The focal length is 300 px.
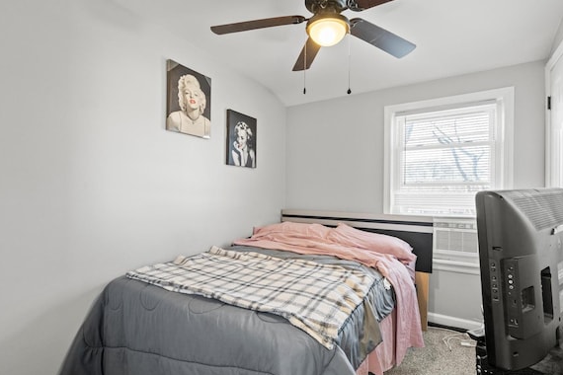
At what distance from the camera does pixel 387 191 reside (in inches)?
126

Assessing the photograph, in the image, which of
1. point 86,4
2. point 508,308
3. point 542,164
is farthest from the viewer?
point 542,164

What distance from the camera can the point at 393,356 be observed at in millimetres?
1975

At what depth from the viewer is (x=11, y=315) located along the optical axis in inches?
63.3

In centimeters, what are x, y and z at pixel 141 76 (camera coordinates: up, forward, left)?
(82, 225, 103)

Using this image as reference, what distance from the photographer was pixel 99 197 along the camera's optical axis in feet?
6.50

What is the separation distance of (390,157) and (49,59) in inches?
115

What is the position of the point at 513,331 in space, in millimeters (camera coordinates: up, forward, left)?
(-353, 709, -569)

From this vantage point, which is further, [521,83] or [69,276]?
[521,83]

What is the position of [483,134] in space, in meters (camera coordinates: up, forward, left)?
(0.50, 2.80, -1.92)

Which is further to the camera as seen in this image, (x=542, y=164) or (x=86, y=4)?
(x=542, y=164)

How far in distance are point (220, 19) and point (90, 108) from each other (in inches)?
42.8

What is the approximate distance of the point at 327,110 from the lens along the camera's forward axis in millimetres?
3621

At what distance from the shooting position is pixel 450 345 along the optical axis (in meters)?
2.45

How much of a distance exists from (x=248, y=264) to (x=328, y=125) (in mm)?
2066

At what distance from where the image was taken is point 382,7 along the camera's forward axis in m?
1.98

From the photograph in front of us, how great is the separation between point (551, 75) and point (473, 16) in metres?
0.95

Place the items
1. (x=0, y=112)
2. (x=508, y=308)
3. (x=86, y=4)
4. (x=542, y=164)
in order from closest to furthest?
1. (x=508, y=308)
2. (x=0, y=112)
3. (x=86, y=4)
4. (x=542, y=164)

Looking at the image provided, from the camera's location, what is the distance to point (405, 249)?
259cm

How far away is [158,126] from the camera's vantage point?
7.69ft

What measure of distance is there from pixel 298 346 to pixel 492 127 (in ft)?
9.02

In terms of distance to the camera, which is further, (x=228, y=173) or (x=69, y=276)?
(x=228, y=173)

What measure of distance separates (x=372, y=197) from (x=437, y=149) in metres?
0.81
